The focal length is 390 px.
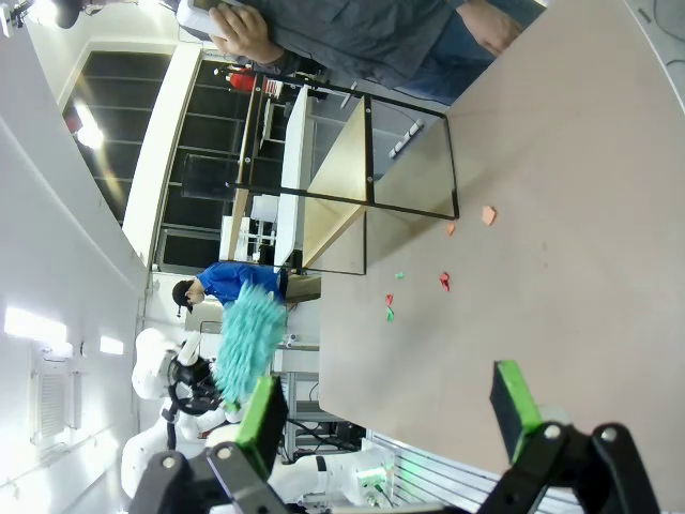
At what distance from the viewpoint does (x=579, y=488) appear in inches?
3.14

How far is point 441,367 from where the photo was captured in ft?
2.00

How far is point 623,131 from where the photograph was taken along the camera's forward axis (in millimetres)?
308

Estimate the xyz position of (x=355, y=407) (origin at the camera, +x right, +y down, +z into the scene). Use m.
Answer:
(0.050, 0.349, 0.944)

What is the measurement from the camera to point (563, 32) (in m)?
0.38

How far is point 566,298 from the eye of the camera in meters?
0.38

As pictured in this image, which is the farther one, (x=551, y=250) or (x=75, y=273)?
(x=75, y=273)

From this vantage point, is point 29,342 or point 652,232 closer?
point 652,232

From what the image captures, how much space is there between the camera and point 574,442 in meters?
0.09

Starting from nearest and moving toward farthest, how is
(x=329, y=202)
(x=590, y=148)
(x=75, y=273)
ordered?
(x=590, y=148)
(x=329, y=202)
(x=75, y=273)

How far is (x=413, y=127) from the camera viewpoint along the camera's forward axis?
2.38 m

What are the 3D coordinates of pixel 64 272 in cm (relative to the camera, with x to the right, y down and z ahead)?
(-208.4, 2.6, 250.4)

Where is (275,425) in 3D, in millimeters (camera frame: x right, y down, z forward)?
(-20, 52, 122)

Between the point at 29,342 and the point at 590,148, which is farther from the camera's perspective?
the point at 29,342

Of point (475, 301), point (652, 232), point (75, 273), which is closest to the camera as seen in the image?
point (652, 232)

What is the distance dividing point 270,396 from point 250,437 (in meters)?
0.02

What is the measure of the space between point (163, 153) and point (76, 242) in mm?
2764

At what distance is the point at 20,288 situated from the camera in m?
1.87

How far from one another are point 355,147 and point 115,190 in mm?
5219

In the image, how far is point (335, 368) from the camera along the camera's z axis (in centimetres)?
113.5

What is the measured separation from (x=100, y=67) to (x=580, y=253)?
6.80 meters

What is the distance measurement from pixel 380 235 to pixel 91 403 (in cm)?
356.3

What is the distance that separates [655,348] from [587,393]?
0.312 ft
